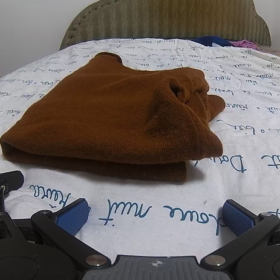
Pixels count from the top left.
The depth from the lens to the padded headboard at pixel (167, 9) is 122.6 cm.
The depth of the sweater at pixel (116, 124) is 17.2 cm.
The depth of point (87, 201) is 14.6 cm.
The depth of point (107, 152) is 15.0 cm.
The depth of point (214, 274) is 4.6 cm.
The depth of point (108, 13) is 110.5 cm.
